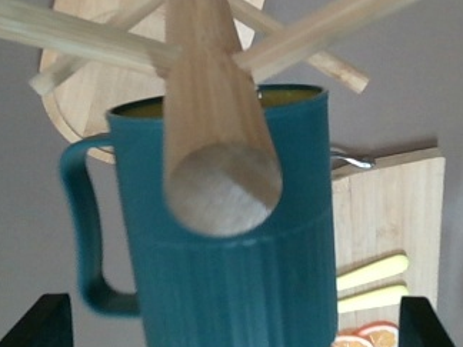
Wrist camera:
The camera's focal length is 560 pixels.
In the plane at right angles to the fingers, the tool must move to align with the cup near (235,309) by 0.0cm to the left and 0.6cm up.
